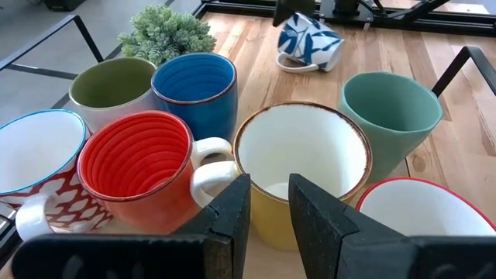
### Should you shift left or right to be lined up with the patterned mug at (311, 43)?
right

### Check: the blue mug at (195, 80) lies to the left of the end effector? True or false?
True

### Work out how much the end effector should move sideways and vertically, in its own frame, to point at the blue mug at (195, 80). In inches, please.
2.9 to the left, 0.9 up

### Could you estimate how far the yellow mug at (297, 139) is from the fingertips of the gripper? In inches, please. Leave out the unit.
4.2

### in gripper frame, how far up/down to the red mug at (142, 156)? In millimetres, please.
38 down

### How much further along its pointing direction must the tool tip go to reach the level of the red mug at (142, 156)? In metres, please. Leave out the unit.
0.121

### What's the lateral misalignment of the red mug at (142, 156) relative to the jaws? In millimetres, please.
112 to the left

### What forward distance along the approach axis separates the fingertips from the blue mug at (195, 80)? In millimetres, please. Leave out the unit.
200

